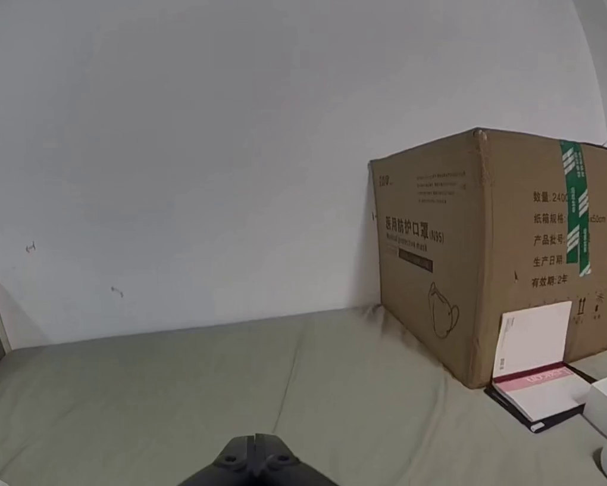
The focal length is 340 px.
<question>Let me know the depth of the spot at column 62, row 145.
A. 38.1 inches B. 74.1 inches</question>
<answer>A. 38.1 inches</answer>
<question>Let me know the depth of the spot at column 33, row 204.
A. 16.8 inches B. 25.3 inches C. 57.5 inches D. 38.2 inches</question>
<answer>D. 38.2 inches</answer>
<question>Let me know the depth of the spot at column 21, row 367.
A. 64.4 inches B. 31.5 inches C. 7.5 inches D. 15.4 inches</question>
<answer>B. 31.5 inches</answer>
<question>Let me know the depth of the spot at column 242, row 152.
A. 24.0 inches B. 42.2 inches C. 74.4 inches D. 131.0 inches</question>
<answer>B. 42.2 inches</answer>
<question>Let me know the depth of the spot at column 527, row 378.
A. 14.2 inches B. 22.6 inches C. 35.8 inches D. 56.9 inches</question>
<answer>B. 22.6 inches</answer>
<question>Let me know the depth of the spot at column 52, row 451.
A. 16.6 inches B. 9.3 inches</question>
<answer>A. 16.6 inches</answer>
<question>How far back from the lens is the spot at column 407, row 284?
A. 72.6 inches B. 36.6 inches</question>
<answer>B. 36.6 inches</answer>
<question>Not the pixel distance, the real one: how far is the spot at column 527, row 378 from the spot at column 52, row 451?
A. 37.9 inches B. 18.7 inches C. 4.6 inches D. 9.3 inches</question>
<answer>A. 37.9 inches</answer>
